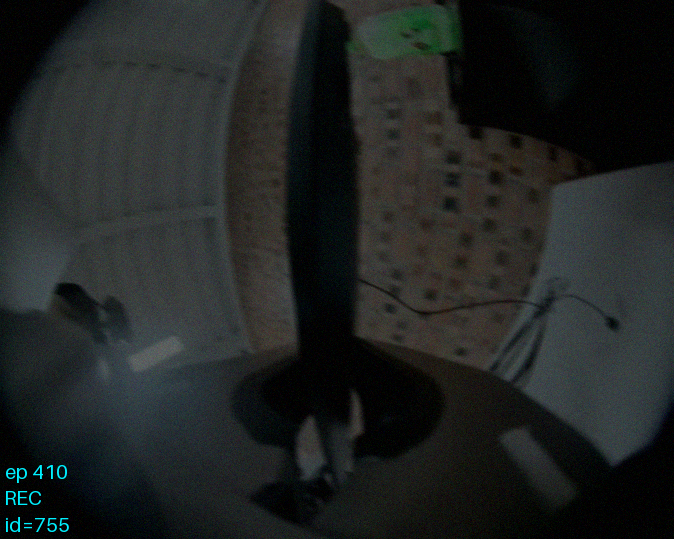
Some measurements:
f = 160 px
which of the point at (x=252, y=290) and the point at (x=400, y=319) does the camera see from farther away The point at (x=252, y=290)
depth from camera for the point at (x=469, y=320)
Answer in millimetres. Roughly 407 mm
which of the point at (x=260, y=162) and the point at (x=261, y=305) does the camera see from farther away The point at (x=261, y=305)
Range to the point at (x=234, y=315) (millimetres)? Roughly 1745 mm
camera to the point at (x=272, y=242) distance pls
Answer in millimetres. Roughly 821 mm
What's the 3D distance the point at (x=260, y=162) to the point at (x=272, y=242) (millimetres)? Roughly 445 mm
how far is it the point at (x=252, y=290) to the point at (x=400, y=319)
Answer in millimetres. Roughly 1054 mm
